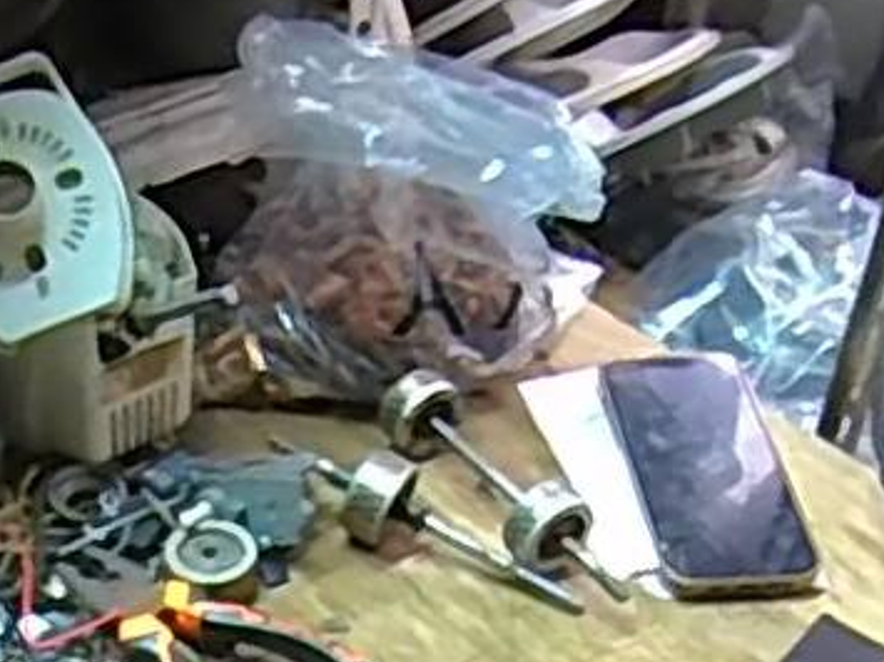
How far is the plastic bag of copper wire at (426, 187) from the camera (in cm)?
79.8
